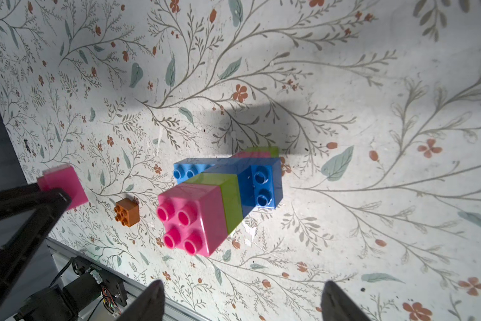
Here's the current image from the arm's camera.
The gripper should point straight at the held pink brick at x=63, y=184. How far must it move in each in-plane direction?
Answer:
Move 150 millimeters to the left and 0 millimeters up to align with the held pink brick at x=63, y=184.
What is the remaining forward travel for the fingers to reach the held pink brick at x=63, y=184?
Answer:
About 87 millimeters along the axis.
